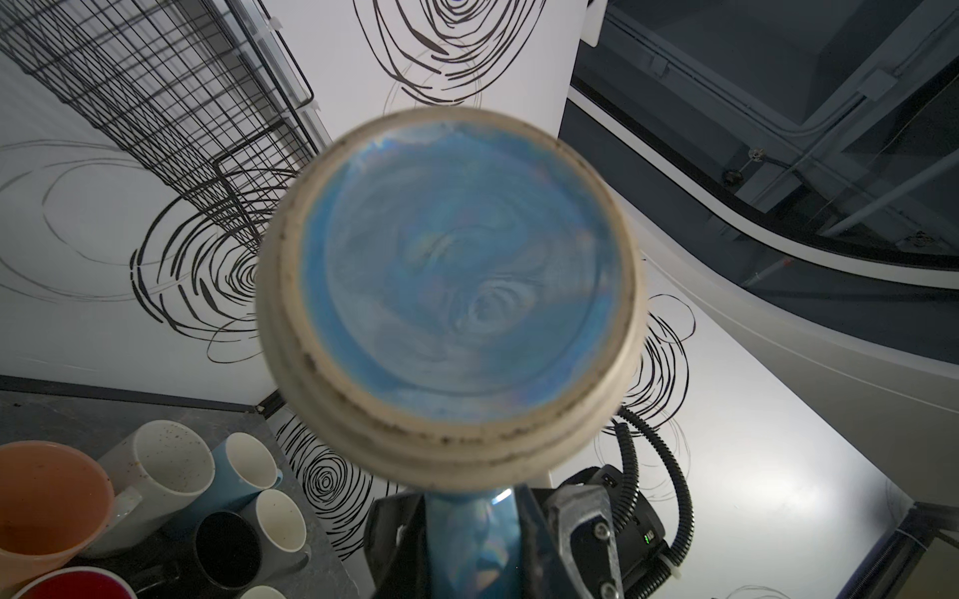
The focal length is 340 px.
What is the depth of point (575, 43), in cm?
63.8
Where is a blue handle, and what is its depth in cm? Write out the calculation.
Position in the image: (471, 522)
Endpoints: (428, 548), (520, 543)
Size in pixels = sqrt((520 - 428)**2 + (548 - 543)**2) = 92 px
True size ~ 2.0 cm
Depth = focal length * true size / size in pixels = 340 * 2.0 / 92 = 7.4 cm
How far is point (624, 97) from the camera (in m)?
2.366
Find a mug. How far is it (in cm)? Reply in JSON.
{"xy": [161, 468], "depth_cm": 37.3}
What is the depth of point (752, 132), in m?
1.866
